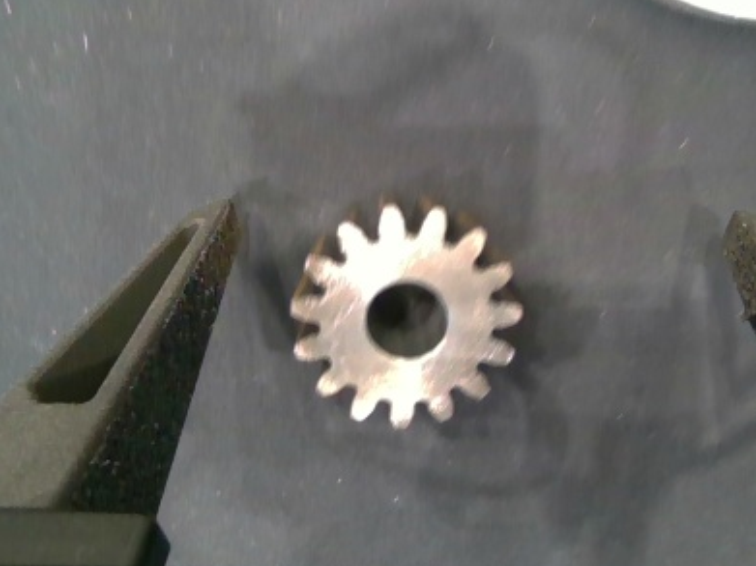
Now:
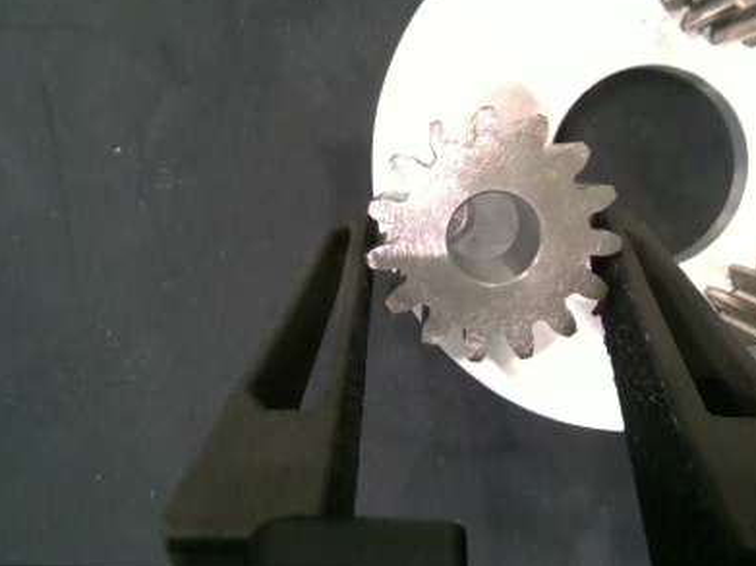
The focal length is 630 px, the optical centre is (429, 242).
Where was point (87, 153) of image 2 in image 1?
out of view
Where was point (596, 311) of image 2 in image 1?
on the gripper
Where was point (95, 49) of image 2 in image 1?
out of view
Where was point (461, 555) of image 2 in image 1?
on the gripper
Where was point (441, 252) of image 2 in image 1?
moved
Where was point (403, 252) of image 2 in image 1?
moved
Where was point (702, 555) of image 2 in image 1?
on the gripper
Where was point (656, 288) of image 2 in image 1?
on the gripper
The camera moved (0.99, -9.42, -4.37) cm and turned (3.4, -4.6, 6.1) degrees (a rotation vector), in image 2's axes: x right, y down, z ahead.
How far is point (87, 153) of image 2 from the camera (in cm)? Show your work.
In image 1: out of view, so can't triangulate
Depth by eye: about 16.2 cm
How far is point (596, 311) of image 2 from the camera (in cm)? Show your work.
In image 1: it moves with the camera, so can't triangulate
Depth by eye: about 11.5 cm
